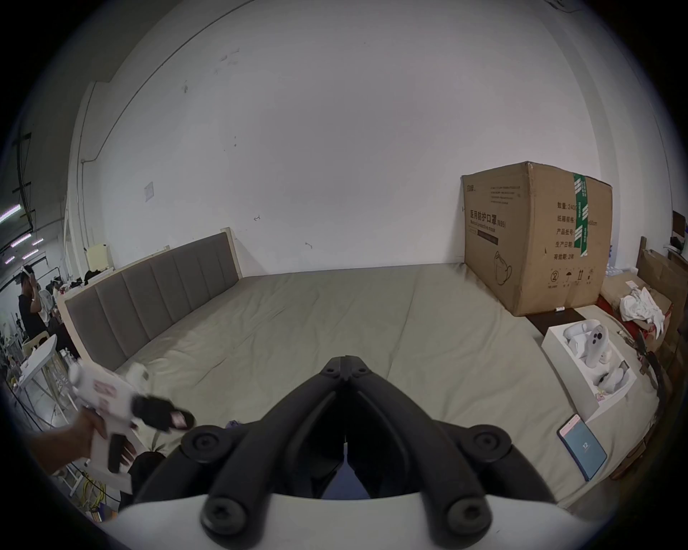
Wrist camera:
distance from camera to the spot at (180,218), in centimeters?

Estimated at 133.2 centimeters.

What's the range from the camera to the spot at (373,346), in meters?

Looks like 0.534 meters.

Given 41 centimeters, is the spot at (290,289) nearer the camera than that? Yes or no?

No.

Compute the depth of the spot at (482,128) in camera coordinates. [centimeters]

Looks like 76.2 centimeters.

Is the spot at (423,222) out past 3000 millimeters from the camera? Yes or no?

No.

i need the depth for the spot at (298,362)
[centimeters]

It's about 50.6 centimeters away.

